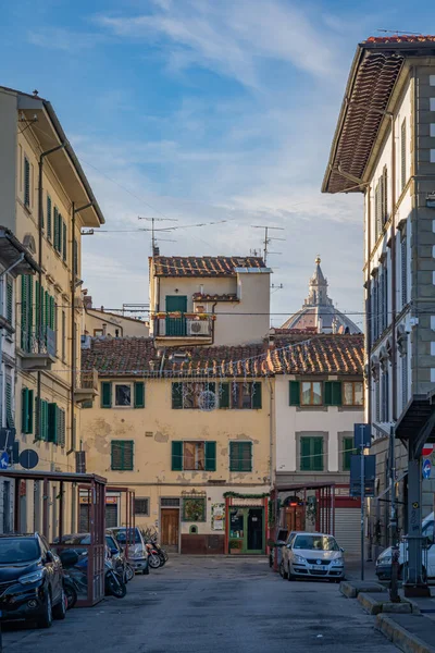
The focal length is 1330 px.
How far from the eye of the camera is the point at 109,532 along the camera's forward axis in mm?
38844

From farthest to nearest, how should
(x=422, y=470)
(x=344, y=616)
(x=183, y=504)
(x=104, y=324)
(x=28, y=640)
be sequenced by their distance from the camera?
(x=104, y=324)
(x=183, y=504)
(x=422, y=470)
(x=344, y=616)
(x=28, y=640)

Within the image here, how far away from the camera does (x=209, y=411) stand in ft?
214

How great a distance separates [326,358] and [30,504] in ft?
88.2

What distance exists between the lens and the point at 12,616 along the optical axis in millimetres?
20000

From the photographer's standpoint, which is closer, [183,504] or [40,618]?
[40,618]

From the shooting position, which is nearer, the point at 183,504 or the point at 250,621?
the point at 250,621

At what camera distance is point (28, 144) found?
3903 centimetres

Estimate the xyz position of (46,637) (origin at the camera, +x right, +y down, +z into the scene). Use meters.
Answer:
(-2.50, 4.53, 19.36)

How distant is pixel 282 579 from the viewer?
129 ft

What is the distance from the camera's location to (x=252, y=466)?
64625 millimetres

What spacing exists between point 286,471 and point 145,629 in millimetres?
44007

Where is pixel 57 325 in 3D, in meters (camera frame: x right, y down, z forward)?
(-5.55, -0.02, 45.88)

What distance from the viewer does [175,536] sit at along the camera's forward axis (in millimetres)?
64000

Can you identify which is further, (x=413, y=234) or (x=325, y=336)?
(x=325, y=336)

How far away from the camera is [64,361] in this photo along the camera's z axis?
156 feet

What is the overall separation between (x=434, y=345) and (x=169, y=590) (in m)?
10.0

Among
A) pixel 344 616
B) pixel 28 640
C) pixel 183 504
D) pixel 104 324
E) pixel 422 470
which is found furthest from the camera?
pixel 104 324

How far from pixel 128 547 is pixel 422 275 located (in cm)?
1342

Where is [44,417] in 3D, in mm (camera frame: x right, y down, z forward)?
(-5635, 2950, 43062)

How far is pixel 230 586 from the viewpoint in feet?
112

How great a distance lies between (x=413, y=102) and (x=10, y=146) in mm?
11221

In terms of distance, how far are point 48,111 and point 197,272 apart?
35.7m
